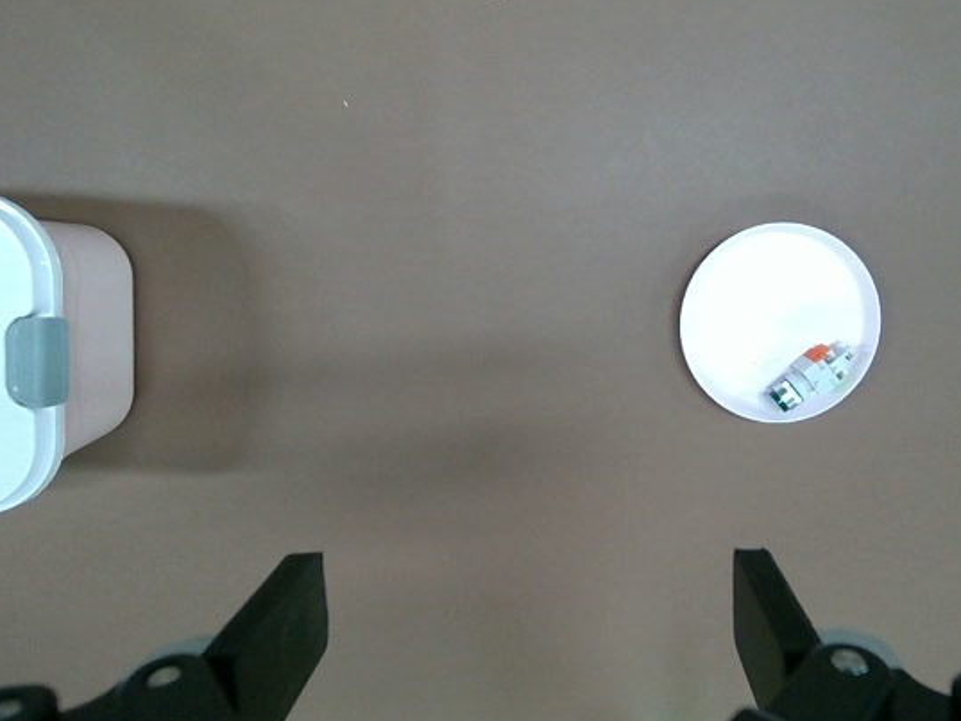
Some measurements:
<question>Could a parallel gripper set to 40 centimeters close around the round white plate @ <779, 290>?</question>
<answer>yes</answer>
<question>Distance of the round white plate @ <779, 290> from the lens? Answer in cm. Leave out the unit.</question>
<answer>64.1</answer>
